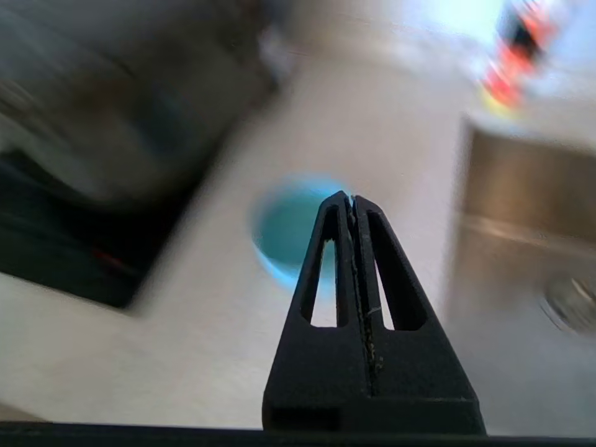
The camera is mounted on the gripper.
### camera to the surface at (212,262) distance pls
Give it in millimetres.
Approximately 430 mm.

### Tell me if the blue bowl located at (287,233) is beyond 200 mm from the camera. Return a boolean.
True

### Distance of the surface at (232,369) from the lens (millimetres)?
Approximately 365 mm.

